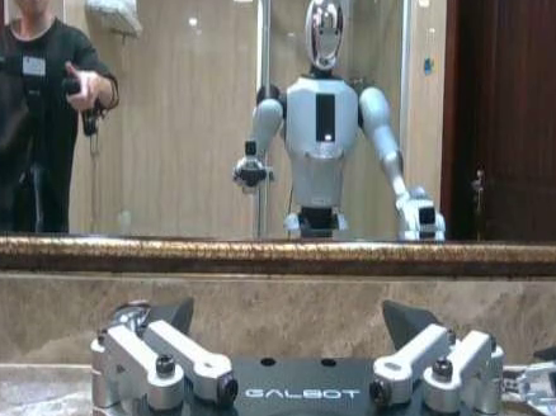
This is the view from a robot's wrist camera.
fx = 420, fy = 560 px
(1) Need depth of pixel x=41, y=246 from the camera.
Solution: 0.67 m
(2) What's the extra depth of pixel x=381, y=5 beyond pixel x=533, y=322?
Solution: 1.66 m
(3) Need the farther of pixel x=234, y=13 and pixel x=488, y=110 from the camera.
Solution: pixel x=234, y=13
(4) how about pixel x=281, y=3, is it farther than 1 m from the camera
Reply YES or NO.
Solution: YES
